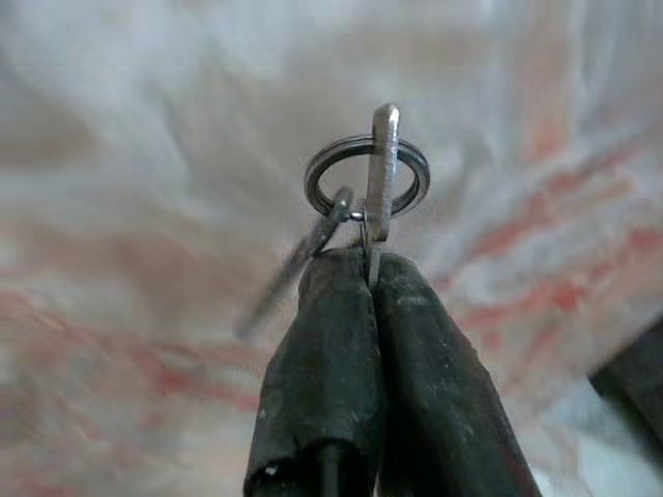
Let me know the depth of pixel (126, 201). 18.6cm
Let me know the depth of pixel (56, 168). 16.6cm
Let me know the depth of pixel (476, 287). 32.2cm
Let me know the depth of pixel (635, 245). 35.6cm
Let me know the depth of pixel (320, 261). 8.6cm
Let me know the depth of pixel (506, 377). 47.8cm
